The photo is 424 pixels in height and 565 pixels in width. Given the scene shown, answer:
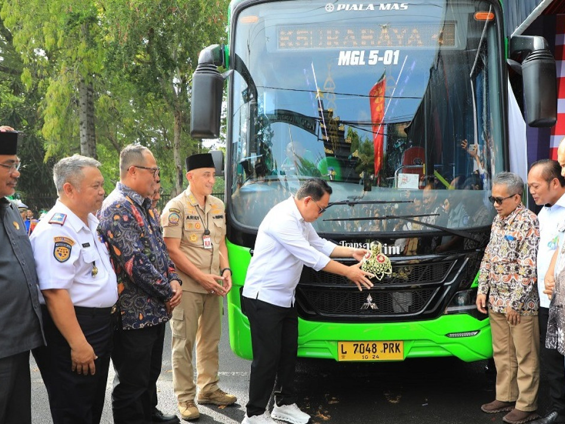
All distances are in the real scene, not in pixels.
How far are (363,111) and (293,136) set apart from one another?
57cm

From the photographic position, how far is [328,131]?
4992mm

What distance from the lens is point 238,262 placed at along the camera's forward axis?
5.15 m

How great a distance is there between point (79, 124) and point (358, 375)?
1339cm

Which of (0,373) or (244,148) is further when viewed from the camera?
(244,148)

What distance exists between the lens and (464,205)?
4.89m

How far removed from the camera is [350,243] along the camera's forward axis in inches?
190

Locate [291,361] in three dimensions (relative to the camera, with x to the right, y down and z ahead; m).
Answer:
(0.07, 1.08, 4.76)

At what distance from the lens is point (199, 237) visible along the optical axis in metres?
5.13

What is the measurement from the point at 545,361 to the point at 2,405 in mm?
3370

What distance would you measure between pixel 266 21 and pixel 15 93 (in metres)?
22.2

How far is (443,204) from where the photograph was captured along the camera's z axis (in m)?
4.85

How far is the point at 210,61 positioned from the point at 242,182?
3.22ft

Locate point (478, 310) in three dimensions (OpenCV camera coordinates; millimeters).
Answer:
(1441, 729, 4766)

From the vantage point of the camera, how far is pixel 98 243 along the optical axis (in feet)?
12.1

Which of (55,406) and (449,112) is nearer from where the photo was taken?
(55,406)

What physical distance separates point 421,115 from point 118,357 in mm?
2749

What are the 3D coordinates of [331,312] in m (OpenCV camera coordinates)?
(0.36, 0.75, 4.86)

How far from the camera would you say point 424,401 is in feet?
16.8

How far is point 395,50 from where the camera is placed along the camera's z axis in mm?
4996

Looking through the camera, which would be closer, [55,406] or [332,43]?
[55,406]
